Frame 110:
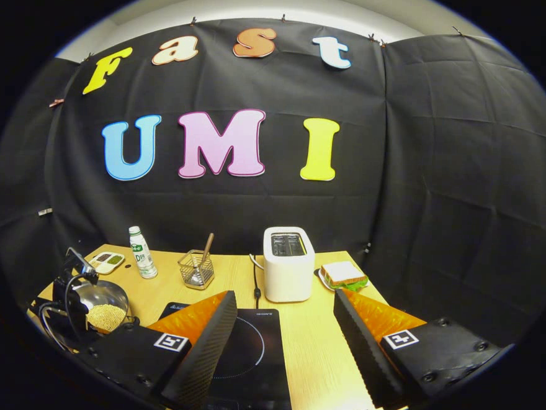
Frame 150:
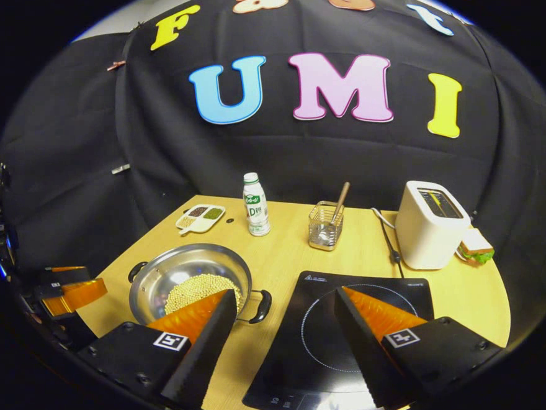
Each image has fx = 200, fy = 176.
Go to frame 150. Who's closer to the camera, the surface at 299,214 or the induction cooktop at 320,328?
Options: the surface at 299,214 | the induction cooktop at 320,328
the induction cooktop at 320,328
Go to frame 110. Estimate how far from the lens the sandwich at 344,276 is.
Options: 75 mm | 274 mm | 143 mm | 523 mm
523 mm
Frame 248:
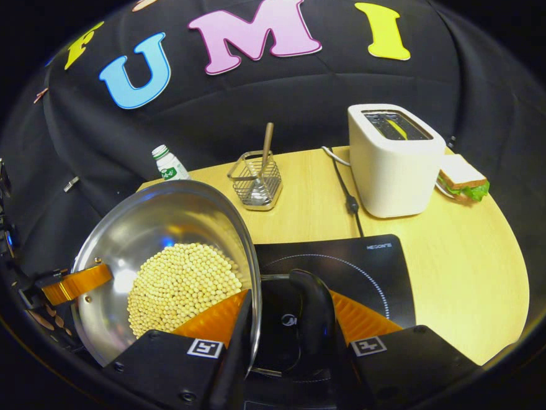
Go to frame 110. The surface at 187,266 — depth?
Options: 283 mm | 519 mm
519 mm
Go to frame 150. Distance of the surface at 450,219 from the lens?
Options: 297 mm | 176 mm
297 mm
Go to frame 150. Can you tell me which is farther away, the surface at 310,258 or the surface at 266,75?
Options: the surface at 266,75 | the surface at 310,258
the surface at 266,75
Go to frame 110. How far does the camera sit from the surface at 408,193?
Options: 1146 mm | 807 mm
807 mm
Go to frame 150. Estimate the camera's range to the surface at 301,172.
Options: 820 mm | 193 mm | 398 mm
820 mm
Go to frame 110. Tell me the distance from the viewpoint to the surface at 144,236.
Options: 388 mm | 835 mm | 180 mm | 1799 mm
835 mm
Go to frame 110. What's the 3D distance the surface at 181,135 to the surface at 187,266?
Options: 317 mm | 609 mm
609 mm
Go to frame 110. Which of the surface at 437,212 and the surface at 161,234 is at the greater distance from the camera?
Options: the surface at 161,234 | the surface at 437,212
the surface at 161,234
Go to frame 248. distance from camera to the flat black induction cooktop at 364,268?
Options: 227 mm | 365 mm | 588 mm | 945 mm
227 mm
